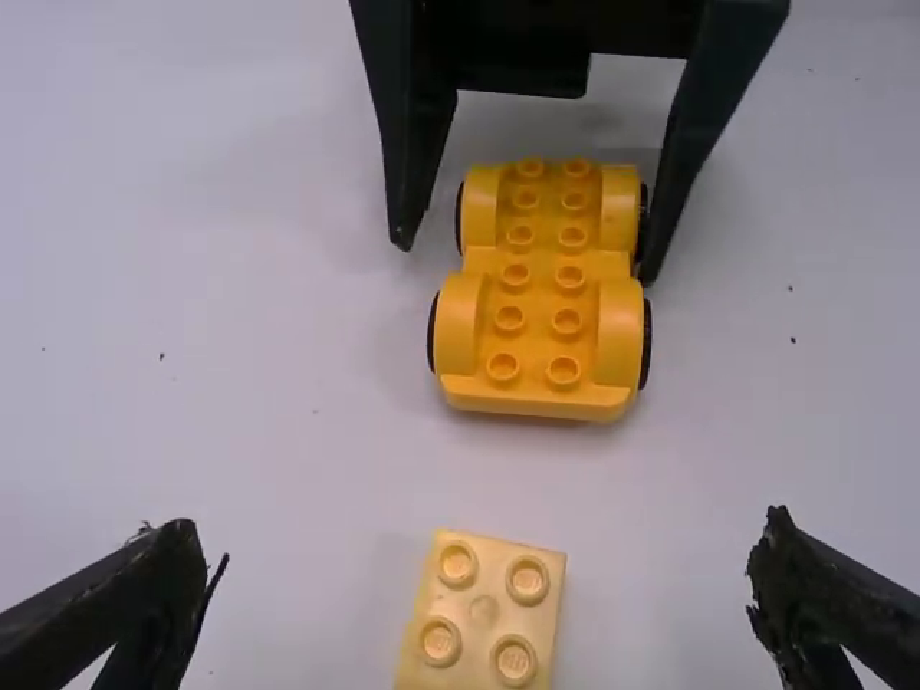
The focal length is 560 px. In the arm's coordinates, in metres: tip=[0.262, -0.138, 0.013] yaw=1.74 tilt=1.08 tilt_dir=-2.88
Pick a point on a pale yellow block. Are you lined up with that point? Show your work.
Pale yellow block: at (482, 611)
Spot straight below the gripper: (502, 597)
Offset right in the picture ≈ -0.004 m
Offset up in the picture ≈ -0.002 m
Picture right, in the arm's axes = (cos(yaw), sin(yaw)) = (cos(1.74), sin(1.74)) = (-0.168, 0.986)
Picture up, in the arm's axes = (-sin(yaw), cos(yaw)) = (-0.986, -0.168)
Move = offset right × picture right + offset up × picture up = -0.004 × (-0.168, 0.986) + (-0.002) × (-0.986, -0.168) = (0.003, -0.004) m
Goal = tip + move = (0.262, -0.138) + (0.003, -0.004) = (0.265, -0.142) m
Distance to move = √(0.003² + (-0.004)²) = 0.005 m
Lined up (within 0.02 m)? 0.005 < 0.02, so yes
